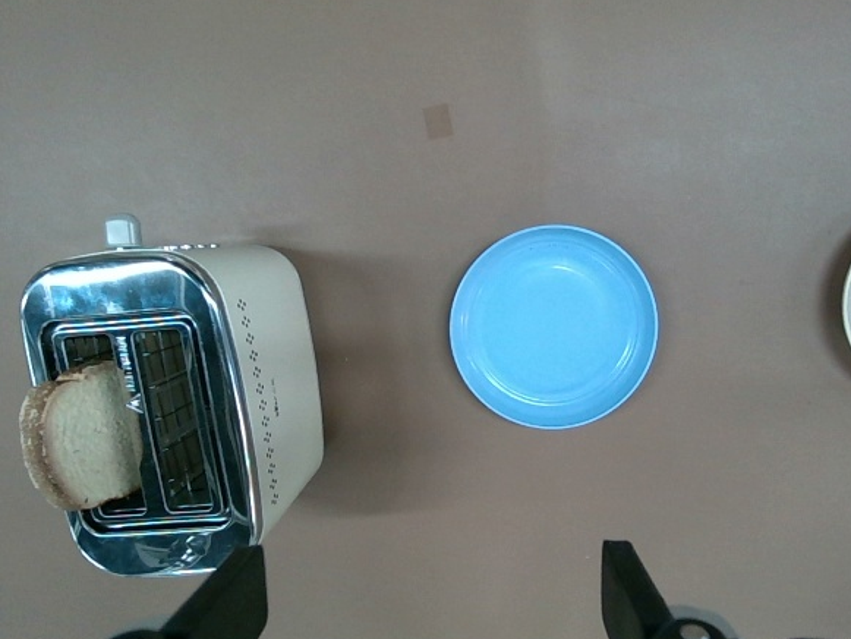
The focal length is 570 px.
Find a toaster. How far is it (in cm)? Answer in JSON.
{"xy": [279, 406], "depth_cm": 46.7}
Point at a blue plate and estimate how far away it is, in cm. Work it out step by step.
Pixel: (554, 327)
Edge pixels: (448, 326), (658, 326)
Apparent span = 658 - 448 = 210 px
Actual span ≈ 20.0 cm
Depth = focal length · actual span / apparent span = 570 · 20.0 / 210 = 54.3 cm
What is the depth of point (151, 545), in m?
0.431
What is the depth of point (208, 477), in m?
0.421
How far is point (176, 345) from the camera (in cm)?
44.0
